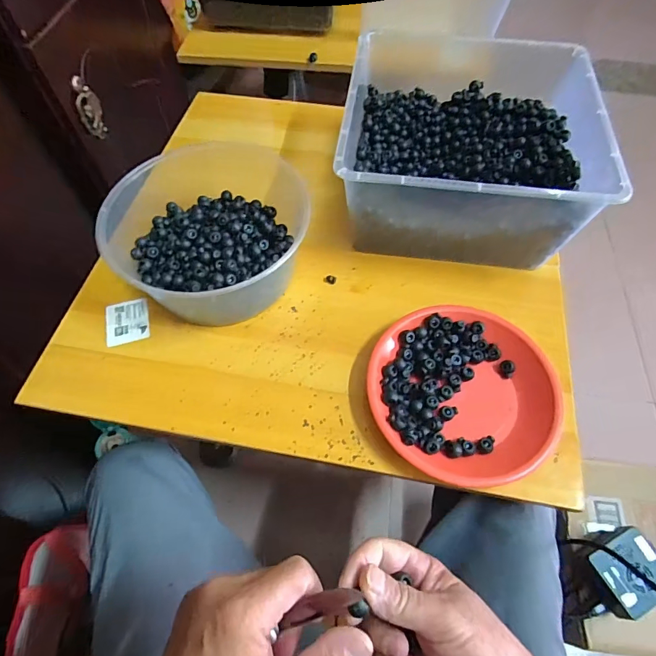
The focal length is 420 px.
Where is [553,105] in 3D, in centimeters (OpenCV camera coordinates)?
(30.8, -30.4, 57.4)

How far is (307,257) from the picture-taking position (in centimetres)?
54.6

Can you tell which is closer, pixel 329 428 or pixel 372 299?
pixel 329 428

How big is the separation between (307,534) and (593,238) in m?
1.11

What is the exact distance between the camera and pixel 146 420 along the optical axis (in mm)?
442

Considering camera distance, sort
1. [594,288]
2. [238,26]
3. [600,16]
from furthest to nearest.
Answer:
[600,16]
[594,288]
[238,26]

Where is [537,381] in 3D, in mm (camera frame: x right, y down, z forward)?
(222, 57, 446)

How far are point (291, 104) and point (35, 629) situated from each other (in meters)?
0.94

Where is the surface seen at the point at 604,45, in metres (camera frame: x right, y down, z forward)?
(1.301, -1.330, 1.977)

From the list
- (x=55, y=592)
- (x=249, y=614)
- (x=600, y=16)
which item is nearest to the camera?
(x=249, y=614)

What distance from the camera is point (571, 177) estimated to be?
0.49 metres

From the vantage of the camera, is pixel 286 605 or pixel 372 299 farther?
pixel 372 299

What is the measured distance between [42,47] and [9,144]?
0.442ft

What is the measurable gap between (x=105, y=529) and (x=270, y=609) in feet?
0.92

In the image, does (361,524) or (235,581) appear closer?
(235,581)

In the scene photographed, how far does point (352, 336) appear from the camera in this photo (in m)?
0.50

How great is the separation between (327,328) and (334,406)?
0.10 m

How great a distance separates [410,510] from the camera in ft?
2.73

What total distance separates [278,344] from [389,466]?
0.18 metres

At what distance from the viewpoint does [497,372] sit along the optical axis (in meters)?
0.47

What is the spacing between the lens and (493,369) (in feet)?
1.56

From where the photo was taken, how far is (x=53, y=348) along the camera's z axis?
0.49m

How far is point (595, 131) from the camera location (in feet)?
1.55
